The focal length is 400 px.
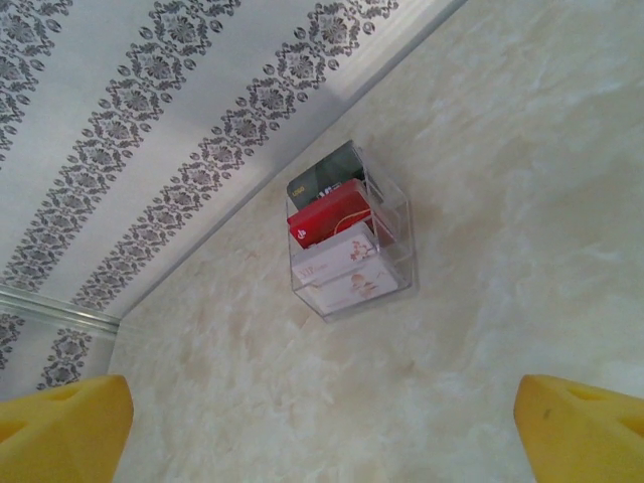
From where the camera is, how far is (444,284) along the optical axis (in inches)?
11.78

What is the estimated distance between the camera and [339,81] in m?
0.51

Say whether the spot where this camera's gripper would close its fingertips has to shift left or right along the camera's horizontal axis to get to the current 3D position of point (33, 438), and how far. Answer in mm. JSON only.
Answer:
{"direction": "left", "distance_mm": 48}

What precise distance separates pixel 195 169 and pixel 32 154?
230 mm

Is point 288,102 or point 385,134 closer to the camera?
point 385,134

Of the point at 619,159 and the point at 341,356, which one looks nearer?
the point at 619,159

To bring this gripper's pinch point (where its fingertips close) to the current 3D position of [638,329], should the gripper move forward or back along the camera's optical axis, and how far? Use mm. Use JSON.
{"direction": "forward", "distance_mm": 109}

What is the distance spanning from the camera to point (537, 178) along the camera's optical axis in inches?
10.90

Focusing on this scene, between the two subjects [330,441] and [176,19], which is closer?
[330,441]

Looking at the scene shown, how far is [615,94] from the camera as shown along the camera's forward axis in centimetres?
25.9

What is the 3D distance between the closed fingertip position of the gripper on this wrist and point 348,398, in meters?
0.25

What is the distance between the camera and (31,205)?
64.5 centimetres

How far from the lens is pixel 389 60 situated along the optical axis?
48.8cm

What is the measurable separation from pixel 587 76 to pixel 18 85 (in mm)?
613

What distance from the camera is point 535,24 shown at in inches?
13.13

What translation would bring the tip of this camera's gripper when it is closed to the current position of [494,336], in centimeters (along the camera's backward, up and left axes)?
(-16.2, -2.4, -11.1)

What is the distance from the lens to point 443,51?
41.2cm

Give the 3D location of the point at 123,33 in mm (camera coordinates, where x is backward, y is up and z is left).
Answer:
(-452, 245, 230)

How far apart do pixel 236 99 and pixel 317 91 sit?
107mm

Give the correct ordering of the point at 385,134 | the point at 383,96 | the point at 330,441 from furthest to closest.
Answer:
the point at 383,96
the point at 385,134
the point at 330,441

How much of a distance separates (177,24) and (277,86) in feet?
0.44

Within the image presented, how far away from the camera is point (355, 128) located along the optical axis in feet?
1.57

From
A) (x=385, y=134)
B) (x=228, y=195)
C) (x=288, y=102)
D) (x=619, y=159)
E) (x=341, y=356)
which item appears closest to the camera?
(x=619, y=159)

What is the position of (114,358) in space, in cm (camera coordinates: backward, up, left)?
(-82.3, -23.7, 43.6)

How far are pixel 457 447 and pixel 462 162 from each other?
21.8cm

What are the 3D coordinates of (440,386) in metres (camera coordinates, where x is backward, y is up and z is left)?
(-0.270, -0.097, -0.081)

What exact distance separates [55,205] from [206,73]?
0.36 m
